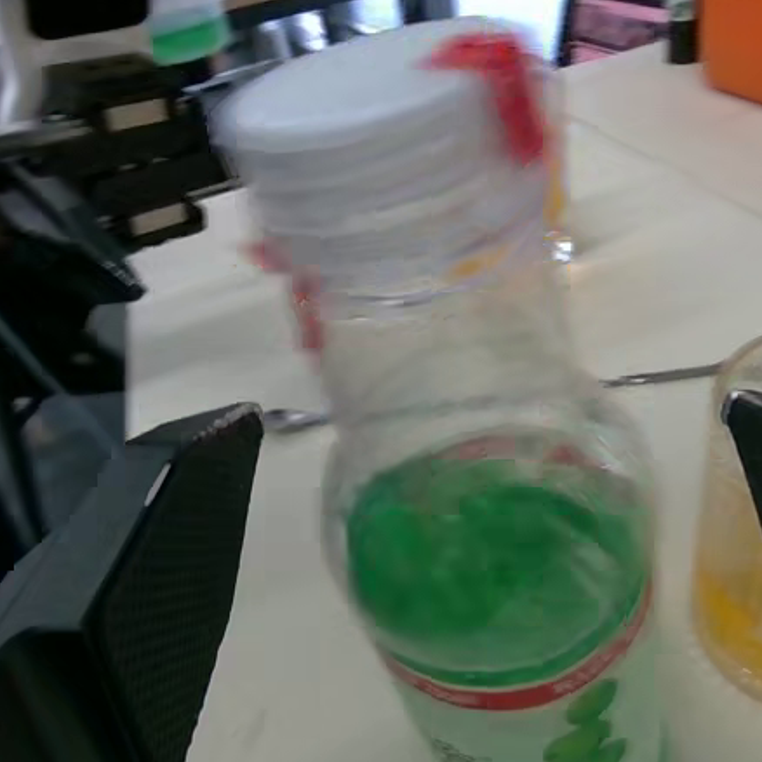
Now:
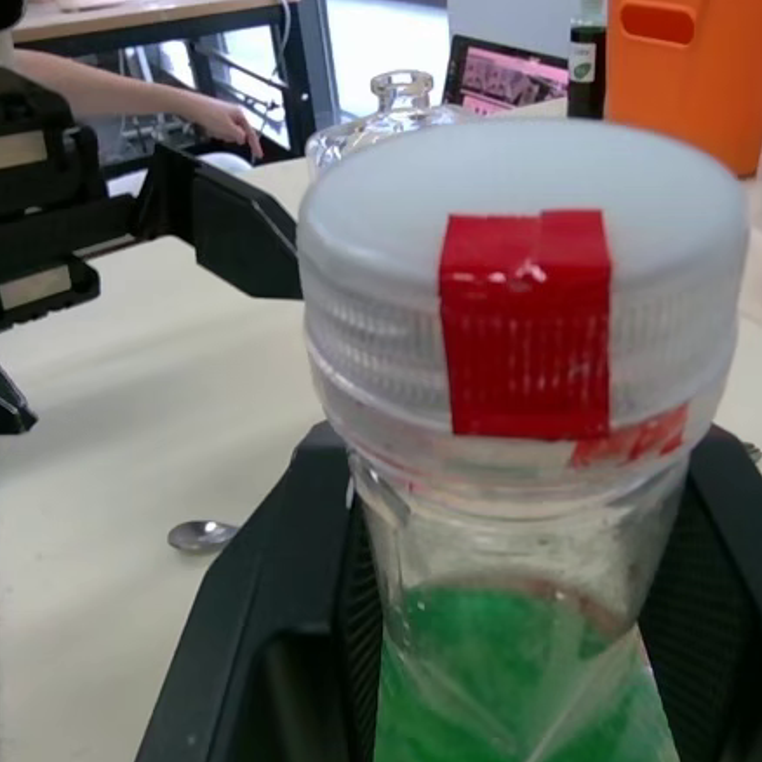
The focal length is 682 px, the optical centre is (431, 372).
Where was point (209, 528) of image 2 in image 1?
[289, 414]
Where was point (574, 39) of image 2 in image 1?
out of view
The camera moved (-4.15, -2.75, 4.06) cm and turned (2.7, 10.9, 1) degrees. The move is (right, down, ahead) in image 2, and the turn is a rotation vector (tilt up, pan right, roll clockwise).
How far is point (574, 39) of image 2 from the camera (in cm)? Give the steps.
In image 1: out of view, so can't triangulate
Estimated depth ≈ 65.4 cm
